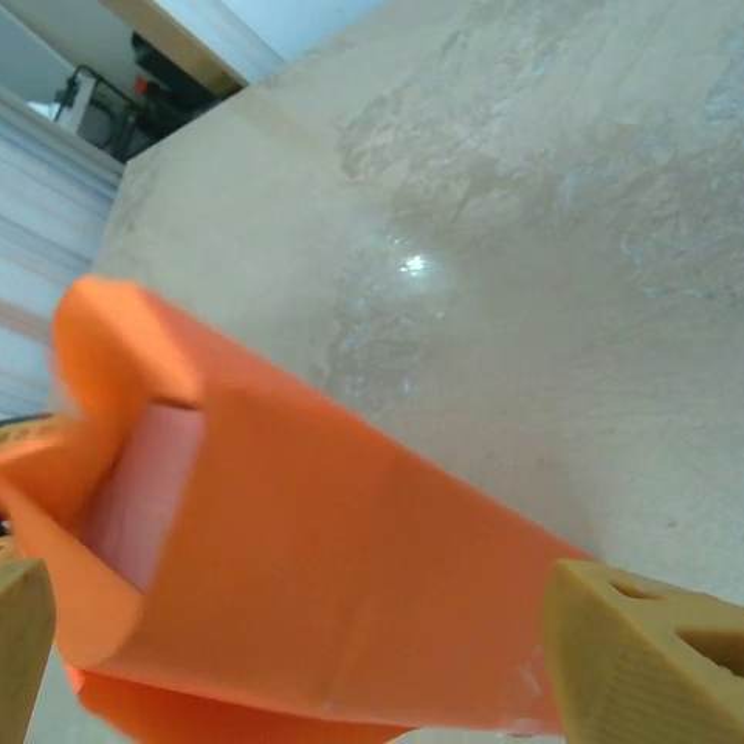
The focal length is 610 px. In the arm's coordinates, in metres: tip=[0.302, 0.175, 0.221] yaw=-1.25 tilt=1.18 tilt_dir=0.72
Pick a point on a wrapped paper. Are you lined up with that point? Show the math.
Wrapped paper: pixel (343, 574)
Going straight down, the gripper lands at: (687, 676)
Gap right in the picture: about -0.030 m
Gap up in the picture: about 0.015 m
Picture right, in the arm's axes = (cos(yaw), sin(yaw)) = (cos(-1.25), sin(-1.25)) = (0.315, -0.949)
Picture up, in the arm's axes = (-sin(yaw), cos(yaw)) = (0.949, 0.315)
Move = gap right * picture right + gap up * picture up = -0.030 * (0.315, -0.949) + 0.015 * (0.949, 0.315) = (0.005, 0.033) m
New position = tip + move = (0.302, 0.175) + (0.005, 0.033) = (0.307, 0.208) m
Length of the move = sqrt(0.005^2 + 0.033^2) = 0.033 m
Lined up (within 0.02 m)? 0.033 >= 0.02, so no
